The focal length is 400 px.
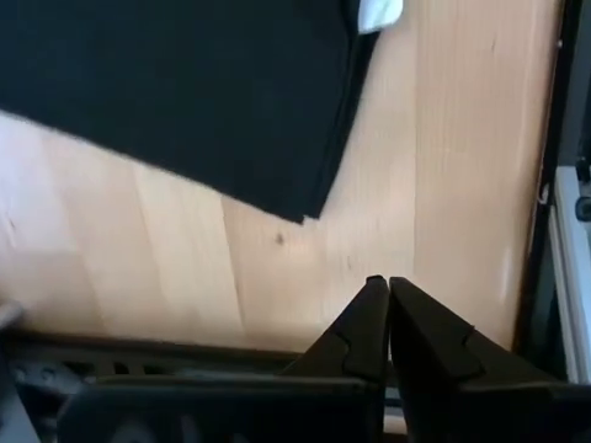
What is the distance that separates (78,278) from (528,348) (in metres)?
0.255

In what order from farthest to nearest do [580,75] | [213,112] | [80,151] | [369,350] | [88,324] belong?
[88,324], [80,151], [213,112], [580,75], [369,350]

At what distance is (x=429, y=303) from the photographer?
0.270 feet

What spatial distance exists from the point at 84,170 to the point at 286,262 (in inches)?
4.68

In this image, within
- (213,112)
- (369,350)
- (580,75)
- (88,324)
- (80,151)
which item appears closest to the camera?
(369,350)

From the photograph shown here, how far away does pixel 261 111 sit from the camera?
18.8 centimetres

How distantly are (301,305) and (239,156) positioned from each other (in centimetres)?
8.6

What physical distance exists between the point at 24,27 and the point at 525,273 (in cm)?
26.7

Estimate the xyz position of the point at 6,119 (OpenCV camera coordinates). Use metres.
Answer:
(-0.152, -0.054, 0.226)

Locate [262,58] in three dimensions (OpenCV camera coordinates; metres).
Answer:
(-0.014, -0.072, 0.179)

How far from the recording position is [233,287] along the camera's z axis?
226mm

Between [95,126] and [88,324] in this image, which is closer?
[95,126]

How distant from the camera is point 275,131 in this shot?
0.189 m

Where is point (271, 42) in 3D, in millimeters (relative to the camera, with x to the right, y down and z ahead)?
(-10, -78, 176)

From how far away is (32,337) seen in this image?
0.262m

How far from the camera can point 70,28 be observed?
0.197m

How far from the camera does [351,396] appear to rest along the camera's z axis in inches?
1.35

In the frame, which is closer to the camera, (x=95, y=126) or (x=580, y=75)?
(x=580, y=75)

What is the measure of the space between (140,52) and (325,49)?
8.8 cm

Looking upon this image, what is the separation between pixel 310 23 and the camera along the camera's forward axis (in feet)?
0.556

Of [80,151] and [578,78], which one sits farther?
[80,151]

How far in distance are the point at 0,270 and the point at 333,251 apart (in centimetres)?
20.7

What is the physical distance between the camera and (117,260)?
23.8 cm
